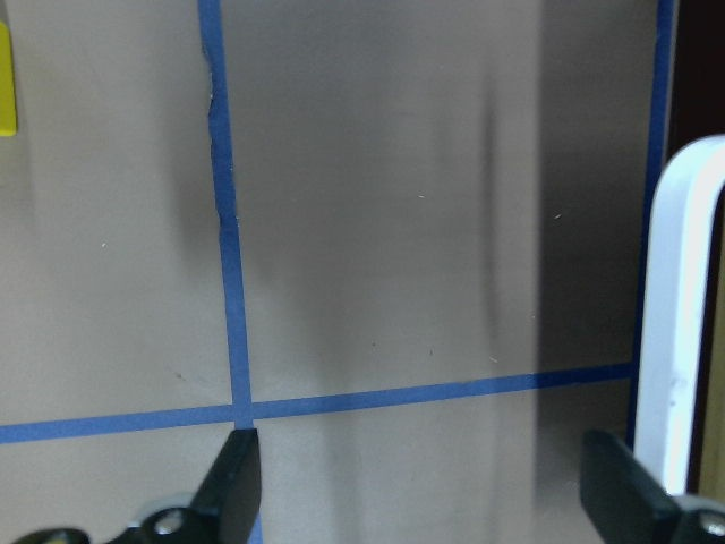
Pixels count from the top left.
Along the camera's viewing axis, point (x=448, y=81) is 276 mm out.
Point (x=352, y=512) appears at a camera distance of 320 mm.
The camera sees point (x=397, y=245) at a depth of 290 mm.
